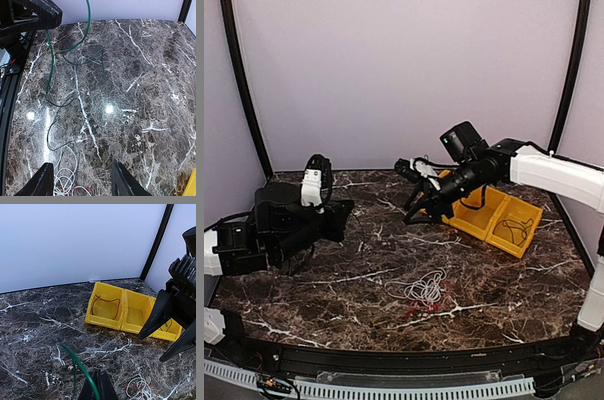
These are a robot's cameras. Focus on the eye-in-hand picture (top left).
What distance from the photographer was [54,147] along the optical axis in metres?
0.301

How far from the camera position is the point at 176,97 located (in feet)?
1.152

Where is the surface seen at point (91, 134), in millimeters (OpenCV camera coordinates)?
(-14, 83, 316)

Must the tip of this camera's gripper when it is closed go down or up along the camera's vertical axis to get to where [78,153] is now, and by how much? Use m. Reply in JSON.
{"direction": "down", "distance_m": 0.072}

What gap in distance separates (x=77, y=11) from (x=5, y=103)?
0.480 meters

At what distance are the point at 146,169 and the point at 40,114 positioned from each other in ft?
0.960

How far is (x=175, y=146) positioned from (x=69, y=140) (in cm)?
25.7

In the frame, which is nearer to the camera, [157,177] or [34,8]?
[34,8]

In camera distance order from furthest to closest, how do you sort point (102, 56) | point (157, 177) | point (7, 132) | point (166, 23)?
point (166, 23)
point (102, 56)
point (7, 132)
point (157, 177)

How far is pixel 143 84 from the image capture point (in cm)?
37.4

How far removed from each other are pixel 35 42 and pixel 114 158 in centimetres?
49.6

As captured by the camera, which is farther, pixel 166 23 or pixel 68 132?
pixel 166 23

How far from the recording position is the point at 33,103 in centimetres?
36.0

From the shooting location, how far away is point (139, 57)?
0.424m

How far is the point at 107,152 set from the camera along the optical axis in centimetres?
29.4

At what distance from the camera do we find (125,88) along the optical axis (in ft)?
1.214

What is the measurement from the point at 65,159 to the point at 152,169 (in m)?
0.197

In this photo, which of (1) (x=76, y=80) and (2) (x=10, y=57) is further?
(2) (x=10, y=57)

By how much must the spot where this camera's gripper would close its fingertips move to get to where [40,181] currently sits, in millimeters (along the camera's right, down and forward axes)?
(-21, -4, -28)

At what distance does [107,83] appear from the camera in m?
0.380

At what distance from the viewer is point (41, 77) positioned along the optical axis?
40.2cm

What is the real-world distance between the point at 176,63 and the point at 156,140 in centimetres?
27.0

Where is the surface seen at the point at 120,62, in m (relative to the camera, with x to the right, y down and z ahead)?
(0.069, -0.107, 0.415)

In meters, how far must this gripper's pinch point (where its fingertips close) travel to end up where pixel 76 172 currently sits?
0.215

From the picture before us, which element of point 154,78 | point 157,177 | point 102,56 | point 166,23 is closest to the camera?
point 157,177

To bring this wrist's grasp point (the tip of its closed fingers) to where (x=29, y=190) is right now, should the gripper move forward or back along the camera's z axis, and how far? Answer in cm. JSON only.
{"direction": "back", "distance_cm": 3.8}

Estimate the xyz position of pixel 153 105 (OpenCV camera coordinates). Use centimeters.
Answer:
(14.2, 1.8, 34.4)
